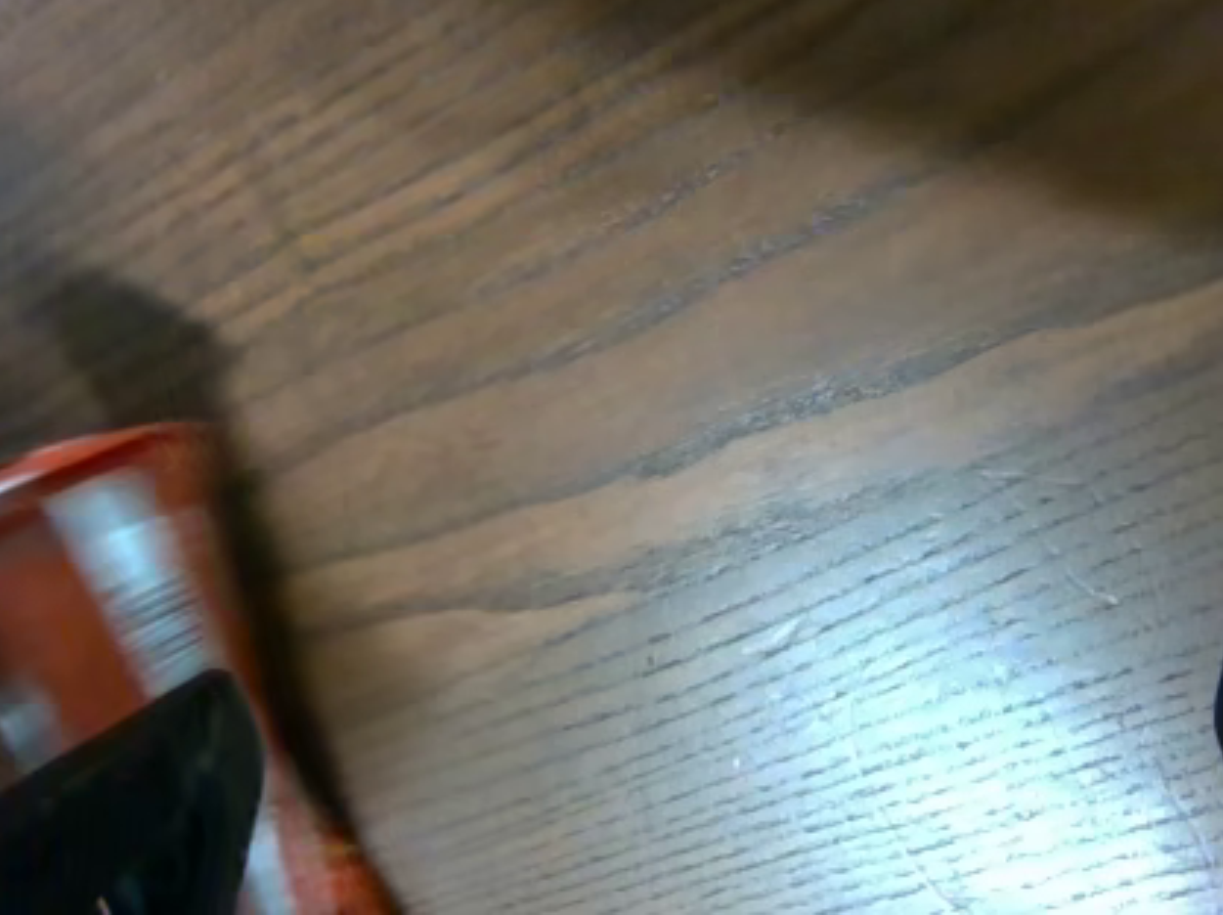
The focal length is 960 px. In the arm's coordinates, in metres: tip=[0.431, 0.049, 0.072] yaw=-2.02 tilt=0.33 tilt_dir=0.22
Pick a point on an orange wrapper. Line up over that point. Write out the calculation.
Orange wrapper: pixel (57, 567)
Where the gripper would land: (802, 500)
Error right in the image: about -0.125 m
Error up in the image: about -0.010 m
Image right, in the arm's axes = (cos(yaw), sin(yaw)) = (cos(-2.02), sin(-2.02)) = (-0.434, -0.901)
Image up, in the arm's axes = (-sin(yaw), cos(yaw)) = (0.901, -0.434)
Move = error right * image right + error up * image up = -0.125 * (-0.434, -0.901) + (-0.010) * (0.901, -0.434) = (0.045, 0.117) m
Goal = tip + move = (0.431, 0.049) + (0.045, 0.117) = (0.476, 0.166) m
Length of the move = sqrt(0.045^2 + 0.117^2) = 0.125 m
Already lined up (within 0.02 m)? 0.125 >= 0.02, so no
